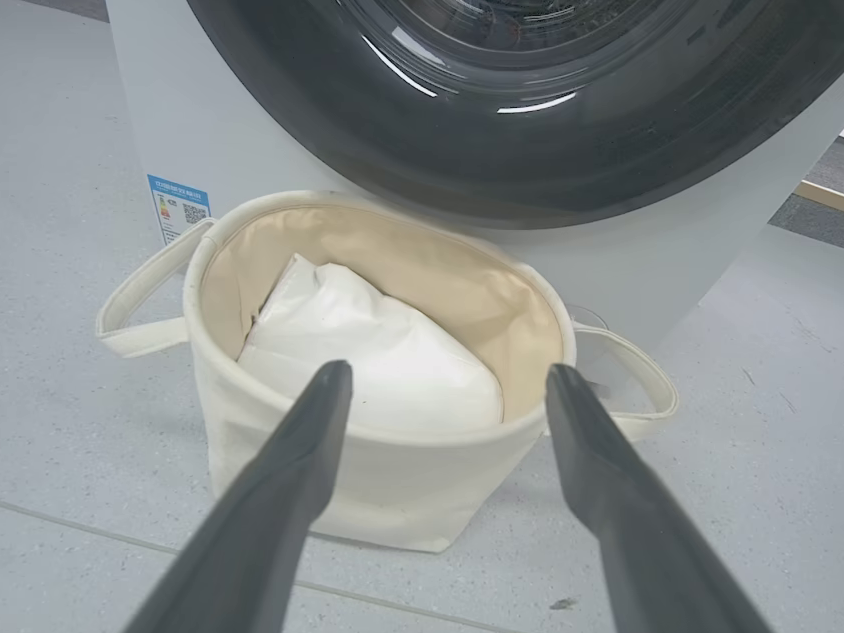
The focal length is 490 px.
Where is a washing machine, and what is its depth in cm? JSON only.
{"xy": [591, 115], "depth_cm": 37.6}
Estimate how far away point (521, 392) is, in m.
0.45
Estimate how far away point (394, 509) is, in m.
0.41
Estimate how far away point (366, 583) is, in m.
0.45
